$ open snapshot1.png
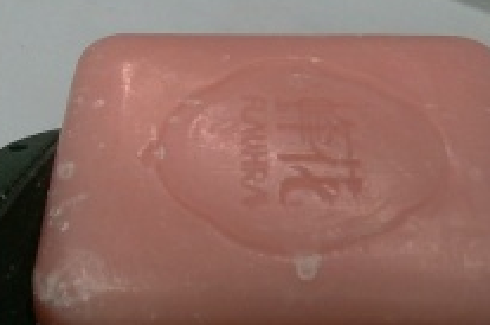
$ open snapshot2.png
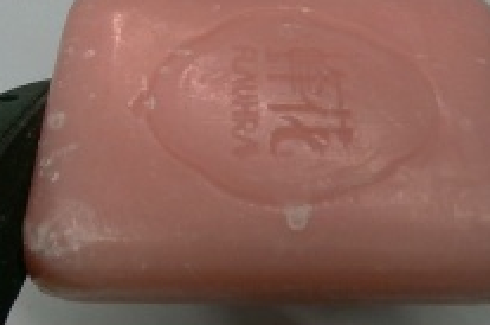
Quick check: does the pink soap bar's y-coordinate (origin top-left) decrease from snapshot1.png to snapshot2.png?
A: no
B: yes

B

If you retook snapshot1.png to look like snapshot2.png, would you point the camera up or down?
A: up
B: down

B

